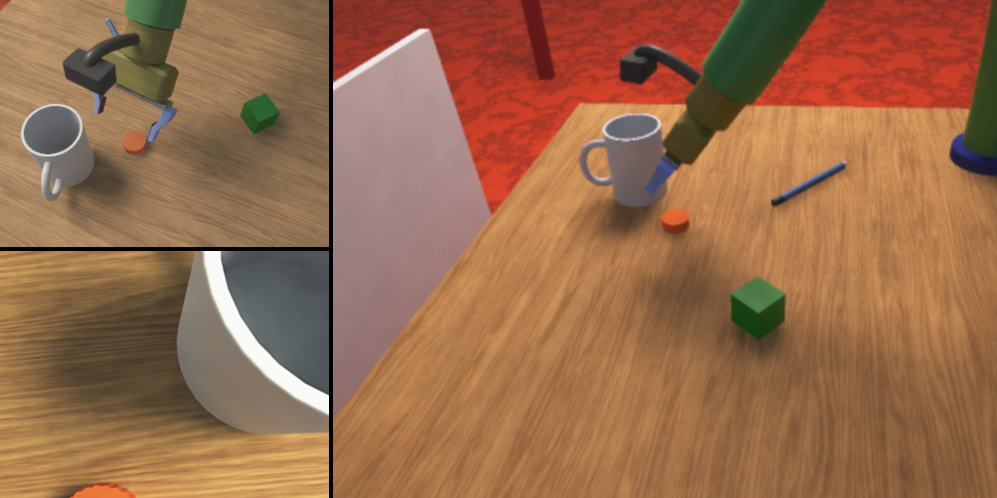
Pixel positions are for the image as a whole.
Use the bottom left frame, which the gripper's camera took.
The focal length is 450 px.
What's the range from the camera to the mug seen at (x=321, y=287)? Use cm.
I'd estimate 18.5 cm.
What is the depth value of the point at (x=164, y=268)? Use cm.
Looks like 18.8 cm.
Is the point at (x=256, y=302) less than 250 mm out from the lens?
yes
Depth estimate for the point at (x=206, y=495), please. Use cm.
It's about 17.5 cm away.
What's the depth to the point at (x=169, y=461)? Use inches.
It's roughly 7.0 in from the lens.
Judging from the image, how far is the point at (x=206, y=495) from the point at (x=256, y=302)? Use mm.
Looks like 79 mm.
